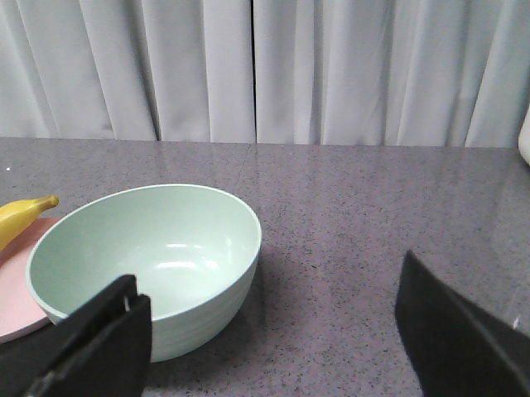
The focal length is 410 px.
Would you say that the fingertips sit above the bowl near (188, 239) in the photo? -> no
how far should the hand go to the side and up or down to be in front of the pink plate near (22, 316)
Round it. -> left: 24 centimeters, then down: 19 centimeters
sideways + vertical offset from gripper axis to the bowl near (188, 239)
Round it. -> left: 9 centimeters, then down: 14 centimeters
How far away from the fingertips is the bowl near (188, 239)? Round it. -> about 35 centimeters
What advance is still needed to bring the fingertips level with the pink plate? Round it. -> about 24 centimeters
